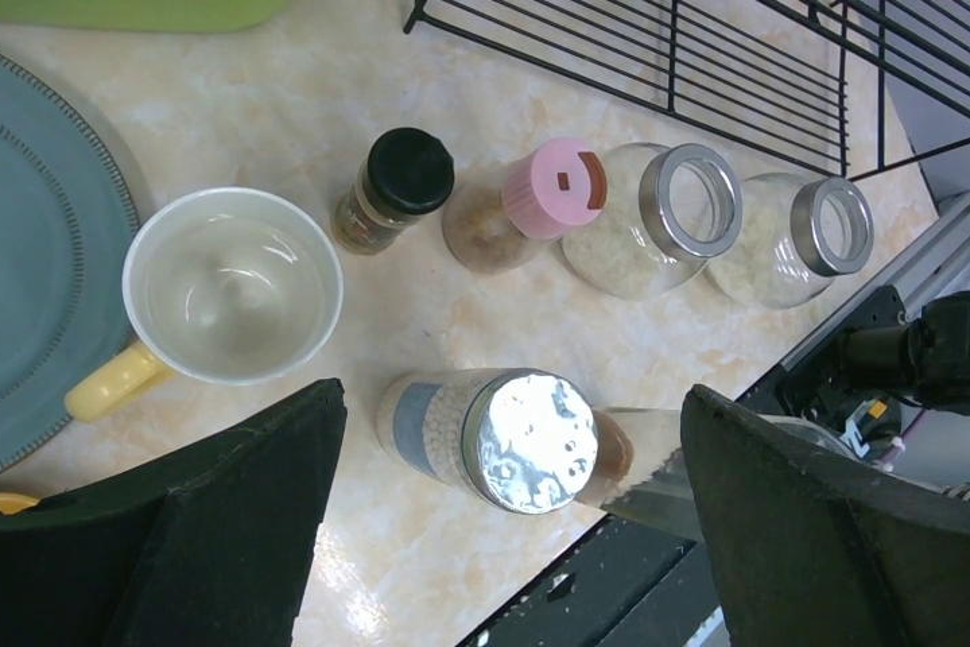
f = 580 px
1. Someone wants to drag the silver-lidded jar at (804, 243) to the yellow-handled ceramic cup. Do they drag it right or left in the picture?
left
2. in the image, relative to the small spice jar at (403, 182), is the yellow-handled ceramic cup left or right?
left
3. Advancing 6 cm: do the gripper fingertips pass the small spice jar at (403, 182)? Answer yes or no.
no
4. With respect to the silver-lidded jar at (804, 243), where is the small spice jar at (403, 182) in depth from the camera: closer or farther?
closer
5. Is it true that advancing the gripper 6 cm would make its fingertips undershoot the yellow-handled ceramic cup? Answer yes or no.
yes
